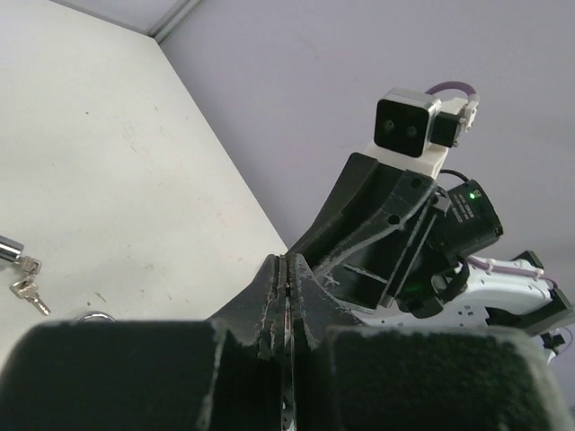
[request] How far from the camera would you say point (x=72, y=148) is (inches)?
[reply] 18.2 inches.
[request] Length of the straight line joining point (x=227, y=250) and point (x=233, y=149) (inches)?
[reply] 12.2 inches.
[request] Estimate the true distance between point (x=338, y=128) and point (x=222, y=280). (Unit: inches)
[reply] 16.9 inches.
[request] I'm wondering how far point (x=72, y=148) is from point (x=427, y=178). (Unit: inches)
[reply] 17.6 inches.
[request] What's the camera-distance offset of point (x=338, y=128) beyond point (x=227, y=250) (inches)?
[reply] 5.9 inches.
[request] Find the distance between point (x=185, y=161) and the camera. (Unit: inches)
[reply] 26.4 inches.
